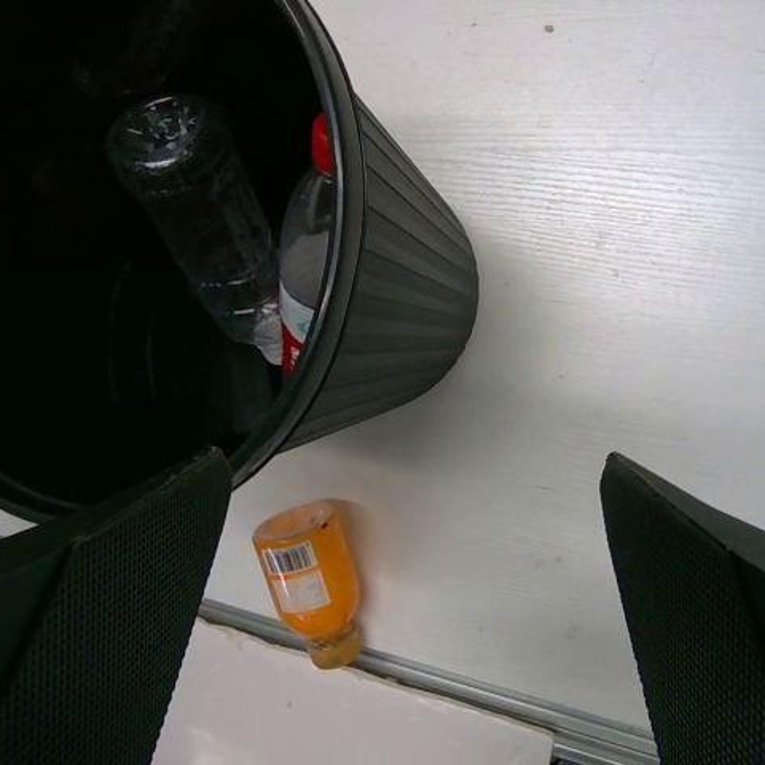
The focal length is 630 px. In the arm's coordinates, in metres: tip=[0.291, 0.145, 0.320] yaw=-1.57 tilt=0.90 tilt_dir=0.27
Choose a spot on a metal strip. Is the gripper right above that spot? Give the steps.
Metal strip: at (456, 694)
Going straight down, the gripper lands at: (570, 404)
Offset right in the picture ~ -0.082 m
Offset up in the picture ~ -0.226 m
Picture right, in the arm's axes = (cos(yaw), sin(yaw)) = (cos(-1.57), sin(-1.57)) = (0.001, -1.000)
Picture up, in the arm's axes = (-sin(yaw), cos(yaw)) = (1.000, 0.001)
Move = offset right * picture right + offset up * picture up = -0.082 * (0.001, -1.000) + (-0.226) * (1.000, 0.001) = (-0.226, 0.082) m
Target = tip + move = (0.291, 0.145) + (-0.226, 0.082) = (0.065, 0.227) m
Distance to move = sqrt((-0.226)**2 + 0.082**2) = 0.240 m
Lined up (within 0.02 m)? 0.240 >= 0.02, so no
